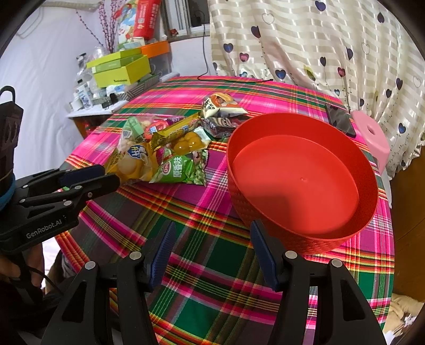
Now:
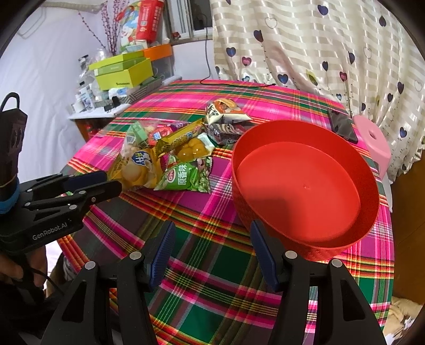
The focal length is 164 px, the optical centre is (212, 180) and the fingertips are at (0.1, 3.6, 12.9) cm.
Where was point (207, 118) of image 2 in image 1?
[204, 112]
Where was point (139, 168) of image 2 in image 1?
[135, 162]
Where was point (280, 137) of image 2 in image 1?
[276, 130]
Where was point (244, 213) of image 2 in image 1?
[241, 206]
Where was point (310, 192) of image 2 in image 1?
[308, 185]
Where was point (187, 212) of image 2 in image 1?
[182, 205]
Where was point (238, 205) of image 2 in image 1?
[234, 197]
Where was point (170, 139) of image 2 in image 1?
[166, 132]
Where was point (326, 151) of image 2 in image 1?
[324, 144]
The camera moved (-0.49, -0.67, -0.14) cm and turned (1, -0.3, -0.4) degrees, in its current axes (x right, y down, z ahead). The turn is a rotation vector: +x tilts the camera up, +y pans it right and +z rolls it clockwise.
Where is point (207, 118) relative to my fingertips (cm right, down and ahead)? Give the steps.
Same point in image 1: (204, 112)
Lens distortion: small
With the camera's turn undone = (204, 112) rotated by (-1, 0.3, 0.4) degrees = (205, 115)
Shift in y = 115 − 118 = -3 px, too small to triangulate
Depth ≈ 30.4 cm
Right of the camera ≈ -0.8 cm
Down from the camera ≈ -12.1 cm
From the fingertips = (right, down, depth) − fingertips = (-0.8, -12.1, 30.4) − (0.1, 3.6, 12.9) = (-0.9, -15.7, 17.5) cm
If I closed now, would that point be between the fingertips? no
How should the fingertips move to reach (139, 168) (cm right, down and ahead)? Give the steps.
Same point in image 1: (135, 162)
Lens distortion: small
With the camera's turn undone = (135, 162) rotated by (-1, 0.3, 0.4) degrees = (136, 164)
Shift in y = 164 − 168 = -4 px, too small to triangulate
Depth ≈ 21.5 cm
Right of the camera ≈ -10.2 cm
Down from the camera ≈ -1.6 cm
From the fingertips = (right, down, depth) − fingertips = (-10.2, -1.6, 21.5) − (0.1, 3.6, 12.9) = (-10.3, -5.2, 8.6) cm
If I closed now, would that point be between the fingertips? no
